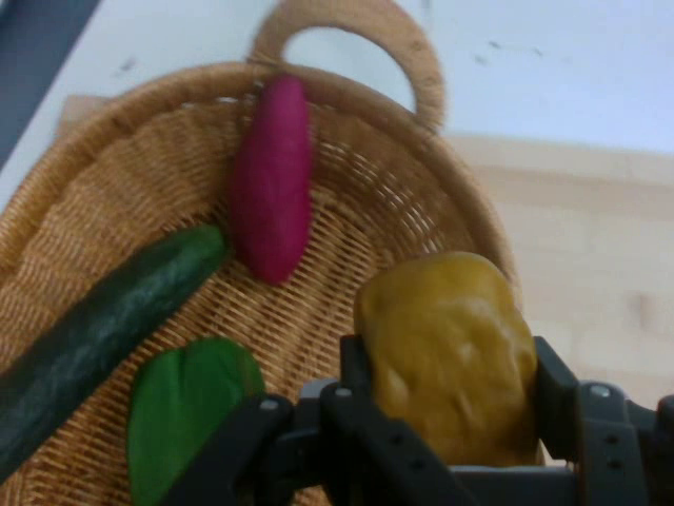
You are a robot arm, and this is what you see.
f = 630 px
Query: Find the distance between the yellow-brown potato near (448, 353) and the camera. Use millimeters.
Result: Approx. 160 mm
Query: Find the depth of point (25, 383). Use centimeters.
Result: Approx. 29.2 cm
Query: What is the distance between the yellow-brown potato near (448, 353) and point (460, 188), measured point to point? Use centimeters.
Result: Approx. 18.9 cm
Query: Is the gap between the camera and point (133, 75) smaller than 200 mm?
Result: No
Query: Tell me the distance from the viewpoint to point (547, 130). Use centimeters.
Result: Approx. 40.6 cm
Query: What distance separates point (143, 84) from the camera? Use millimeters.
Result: Approx. 341 mm
